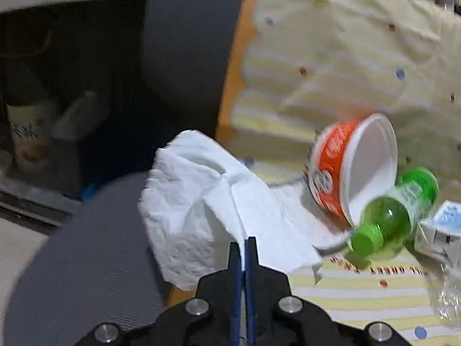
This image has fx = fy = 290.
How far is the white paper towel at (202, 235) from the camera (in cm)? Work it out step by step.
True size ≈ 7.9 cm
Edge pixels: (160, 268), (267, 186)
Size in the image = sqrt((267 - 160)^2 + (268 - 186)^2) = 135 px
Distance from the camera = focal length * true size / size in the image = 290 * 7.9 / 135 = 17.0 cm
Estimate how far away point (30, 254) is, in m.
0.679
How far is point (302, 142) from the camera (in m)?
0.395
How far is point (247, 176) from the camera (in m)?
0.165
